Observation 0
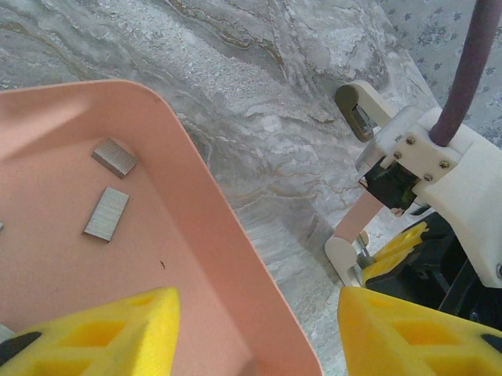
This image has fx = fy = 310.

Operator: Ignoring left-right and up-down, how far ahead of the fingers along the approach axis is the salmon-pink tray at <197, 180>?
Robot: Roughly 0.072 metres
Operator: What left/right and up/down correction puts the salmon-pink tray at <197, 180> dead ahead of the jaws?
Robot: 0.031 metres to the left and 0.009 metres up
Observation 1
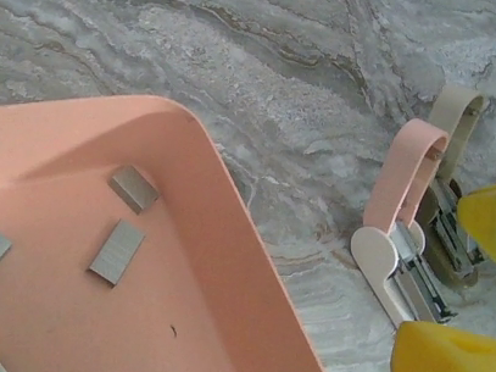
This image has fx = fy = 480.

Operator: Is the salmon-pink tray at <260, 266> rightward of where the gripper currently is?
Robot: Yep
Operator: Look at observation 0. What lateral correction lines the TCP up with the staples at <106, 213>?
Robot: 0.075 metres to the left
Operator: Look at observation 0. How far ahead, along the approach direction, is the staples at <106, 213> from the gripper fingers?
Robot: Roughly 0.061 metres
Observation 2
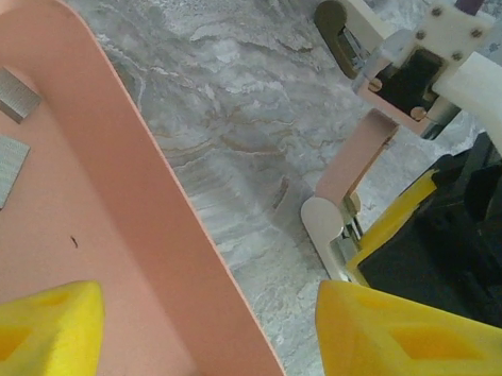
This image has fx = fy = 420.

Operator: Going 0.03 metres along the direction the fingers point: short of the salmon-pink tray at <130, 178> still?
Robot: Yep
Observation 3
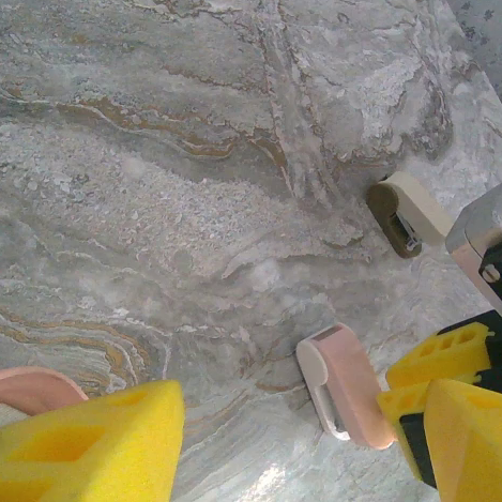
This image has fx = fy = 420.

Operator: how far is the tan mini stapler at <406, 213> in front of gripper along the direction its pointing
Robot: Roughly 0.217 metres
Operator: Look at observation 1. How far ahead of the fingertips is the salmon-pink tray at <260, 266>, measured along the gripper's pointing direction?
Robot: Roughly 0.075 metres
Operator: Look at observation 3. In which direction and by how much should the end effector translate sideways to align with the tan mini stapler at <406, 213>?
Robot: 0.074 metres to the right
